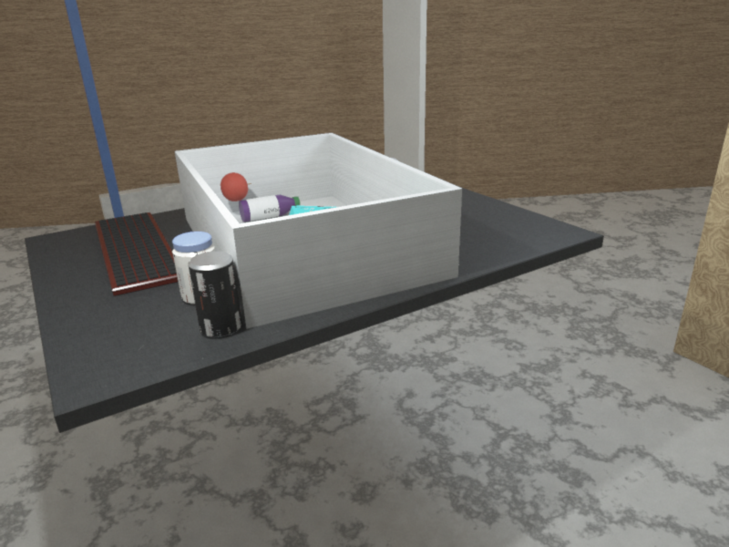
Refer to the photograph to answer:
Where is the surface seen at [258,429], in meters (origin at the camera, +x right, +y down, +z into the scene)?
(-0.338, 0.498, 1.762)

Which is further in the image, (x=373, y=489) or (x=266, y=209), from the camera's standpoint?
(x=373, y=489)

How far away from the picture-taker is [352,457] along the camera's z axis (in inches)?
64.59

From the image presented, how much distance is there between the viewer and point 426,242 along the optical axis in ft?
3.183

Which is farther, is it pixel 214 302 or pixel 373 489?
pixel 373 489

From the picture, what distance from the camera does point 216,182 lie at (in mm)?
1361

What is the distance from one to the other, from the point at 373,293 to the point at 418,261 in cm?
10.0

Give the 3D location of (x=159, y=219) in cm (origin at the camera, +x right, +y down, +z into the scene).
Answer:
(-51.2, -13.6, 138.5)

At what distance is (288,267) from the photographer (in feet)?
2.861

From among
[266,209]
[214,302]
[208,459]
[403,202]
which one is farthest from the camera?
[208,459]

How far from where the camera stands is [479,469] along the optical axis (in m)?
1.580

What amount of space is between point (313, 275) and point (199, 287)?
0.180m

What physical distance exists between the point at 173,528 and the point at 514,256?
1.100 metres

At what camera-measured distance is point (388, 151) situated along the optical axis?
2.797m

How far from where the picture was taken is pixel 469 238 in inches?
47.50

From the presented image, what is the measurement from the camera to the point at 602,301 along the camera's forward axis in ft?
8.106

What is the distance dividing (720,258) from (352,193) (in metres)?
1.322

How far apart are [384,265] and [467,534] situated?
0.828 m

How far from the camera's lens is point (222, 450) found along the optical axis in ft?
5.514

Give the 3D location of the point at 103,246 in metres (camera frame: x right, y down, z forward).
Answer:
(-0.560, -0.058, 1.187)

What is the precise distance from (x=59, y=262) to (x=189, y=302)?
0.393 m

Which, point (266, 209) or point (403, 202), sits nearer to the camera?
point (403, 202)

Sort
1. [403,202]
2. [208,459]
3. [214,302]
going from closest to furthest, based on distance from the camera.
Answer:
[214,302]
[403,202]
[208,459]
